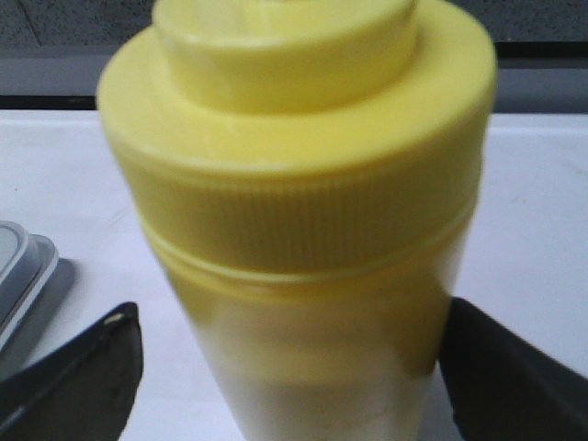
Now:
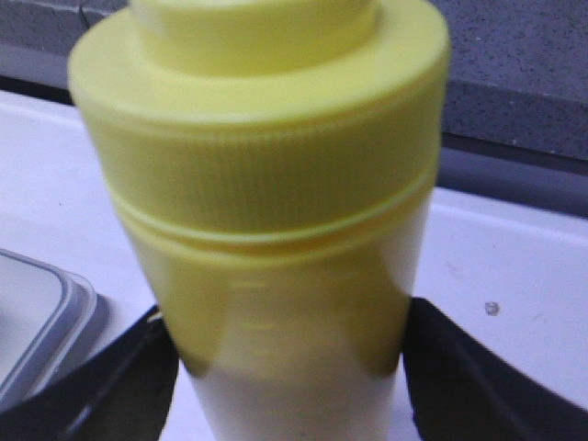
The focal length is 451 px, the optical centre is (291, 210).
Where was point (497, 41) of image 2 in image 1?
out of view
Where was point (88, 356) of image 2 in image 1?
[57, 315]
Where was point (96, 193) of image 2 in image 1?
[53, 173]
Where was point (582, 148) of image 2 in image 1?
[524, 27]
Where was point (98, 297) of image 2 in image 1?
[60, 259]
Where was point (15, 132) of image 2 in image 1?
out of view
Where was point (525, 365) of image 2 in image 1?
[514, 240]
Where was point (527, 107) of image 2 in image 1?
out of view
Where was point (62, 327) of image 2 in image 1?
[21, 278]
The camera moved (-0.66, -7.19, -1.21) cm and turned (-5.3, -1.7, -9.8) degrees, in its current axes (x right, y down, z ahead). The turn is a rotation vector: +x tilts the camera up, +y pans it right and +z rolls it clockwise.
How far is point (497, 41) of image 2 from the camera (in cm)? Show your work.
Match in image 1: out of view, so can't triangulate
Depth ≈ 29.9 cm
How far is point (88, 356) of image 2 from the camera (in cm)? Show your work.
Match in image 1: (57, 315)
Lens distortion: small
Without the rotation = (57, 315) rotated by (5.3, 1.7, 9.8) degrees = (66, 232)
Shift in y = 232 - 356 = -124 px
Pixels from centre = 232 - 210 = 22 px
Depth = (focal length × move down - pixels from centre × move ahead) / shift = (451 × (-7.19) - 22 × (-1.21)) / (-124) = (-3242.69 - (-26.62)) / (-124) = -3216.07 / (-124) = 25.9 cm
